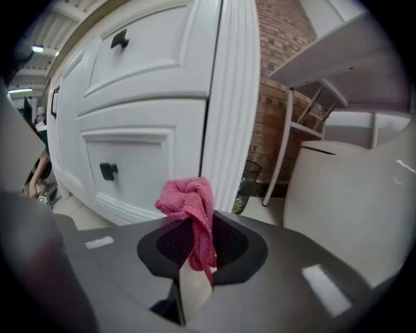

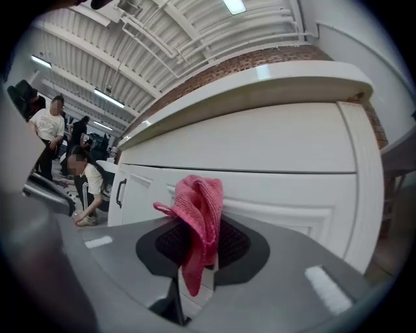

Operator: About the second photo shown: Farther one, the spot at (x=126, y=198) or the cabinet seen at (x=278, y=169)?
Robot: the spot at (x=126, y=198)
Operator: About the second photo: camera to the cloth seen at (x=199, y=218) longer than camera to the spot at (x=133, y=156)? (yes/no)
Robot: no
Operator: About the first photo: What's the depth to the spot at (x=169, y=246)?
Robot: roughly 61 mm
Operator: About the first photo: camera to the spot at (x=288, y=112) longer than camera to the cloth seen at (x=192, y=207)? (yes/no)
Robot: yes
